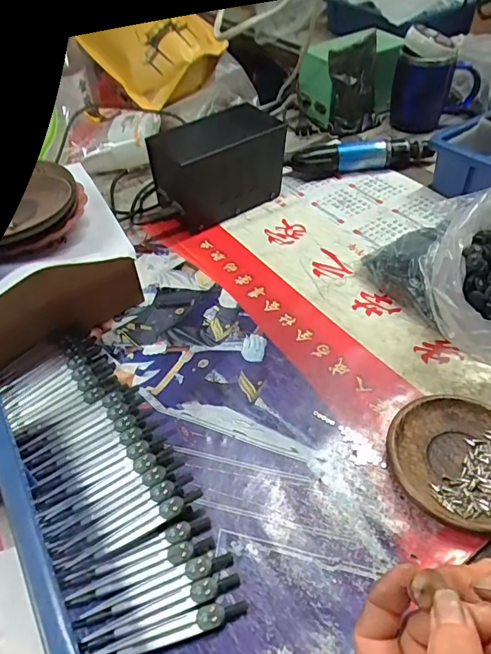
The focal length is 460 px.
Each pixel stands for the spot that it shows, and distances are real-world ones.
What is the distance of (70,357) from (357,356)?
0.282 m

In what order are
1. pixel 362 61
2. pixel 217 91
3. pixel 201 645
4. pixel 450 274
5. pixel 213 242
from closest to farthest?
pixel 201 645, pixel 450 274, pixel 213 242, pixel 362 61, pixel 217 91

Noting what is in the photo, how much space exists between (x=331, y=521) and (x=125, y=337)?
273 millimetres

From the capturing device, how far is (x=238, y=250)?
573 millimetres

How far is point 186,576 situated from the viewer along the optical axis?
0.326m

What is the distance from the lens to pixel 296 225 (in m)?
0.597

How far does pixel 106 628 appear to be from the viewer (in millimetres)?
310

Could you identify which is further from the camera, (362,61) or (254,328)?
(362,61)

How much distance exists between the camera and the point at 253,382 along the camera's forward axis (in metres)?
0.445

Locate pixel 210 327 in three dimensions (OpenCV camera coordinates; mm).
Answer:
(-37, 0, 494)

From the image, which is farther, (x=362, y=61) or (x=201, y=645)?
(x=362, y=61)

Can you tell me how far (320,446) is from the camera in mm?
392

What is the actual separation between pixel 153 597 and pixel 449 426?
26.6 centimetres

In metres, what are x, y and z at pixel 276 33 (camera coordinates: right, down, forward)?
(0.069, -0.648, 1.020)

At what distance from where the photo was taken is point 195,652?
300 millimetres

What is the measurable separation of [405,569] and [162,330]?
1.094 ft

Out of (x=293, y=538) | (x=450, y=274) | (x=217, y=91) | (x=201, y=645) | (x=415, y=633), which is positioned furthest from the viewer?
(x=217, y=91)

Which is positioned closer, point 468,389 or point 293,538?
point 293,538

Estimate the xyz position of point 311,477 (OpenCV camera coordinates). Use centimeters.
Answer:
(5.3, 12.2, 37.5)

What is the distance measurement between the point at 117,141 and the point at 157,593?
1.855ft

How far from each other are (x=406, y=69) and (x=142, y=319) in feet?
1.776

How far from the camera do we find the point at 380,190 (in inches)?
25.40

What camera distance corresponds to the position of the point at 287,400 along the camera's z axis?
1.405ft
